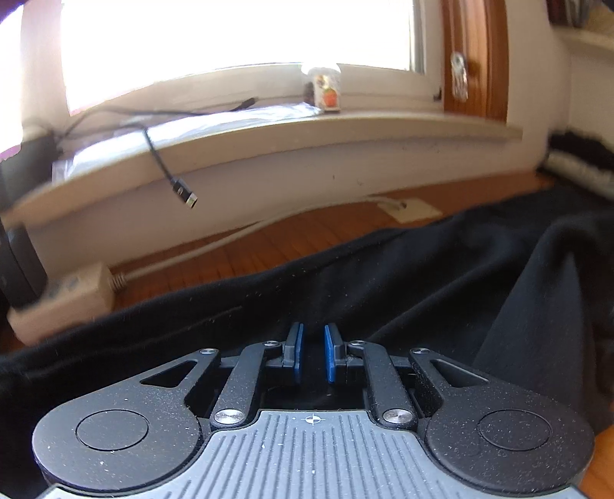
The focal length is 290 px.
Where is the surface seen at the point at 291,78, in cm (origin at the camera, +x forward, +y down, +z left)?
(34.3, -25.7, 3.1)

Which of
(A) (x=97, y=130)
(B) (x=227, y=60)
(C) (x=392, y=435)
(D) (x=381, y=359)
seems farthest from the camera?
(B) (x=227, y=60)

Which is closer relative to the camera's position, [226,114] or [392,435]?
[392,435]

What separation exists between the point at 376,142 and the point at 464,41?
0.335m

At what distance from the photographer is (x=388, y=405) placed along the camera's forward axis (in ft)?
0.210

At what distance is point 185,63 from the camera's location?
0.950 feet

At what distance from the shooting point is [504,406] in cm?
5.4

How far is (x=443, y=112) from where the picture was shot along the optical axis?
0.457m

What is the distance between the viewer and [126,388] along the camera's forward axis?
6.1 cm

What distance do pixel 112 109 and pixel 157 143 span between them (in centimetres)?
14.7

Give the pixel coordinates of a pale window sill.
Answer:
(307, 134)

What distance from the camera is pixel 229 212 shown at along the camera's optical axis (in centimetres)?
31.2

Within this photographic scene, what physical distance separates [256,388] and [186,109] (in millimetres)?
355

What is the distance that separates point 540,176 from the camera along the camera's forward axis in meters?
0.561

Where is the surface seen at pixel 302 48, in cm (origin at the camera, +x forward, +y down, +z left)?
(35.0, -32.4, 1.8)

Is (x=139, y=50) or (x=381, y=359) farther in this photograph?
(x=139, y=50)

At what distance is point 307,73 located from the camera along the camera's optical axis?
30.7 centimetres

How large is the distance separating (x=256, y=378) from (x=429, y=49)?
608 mm
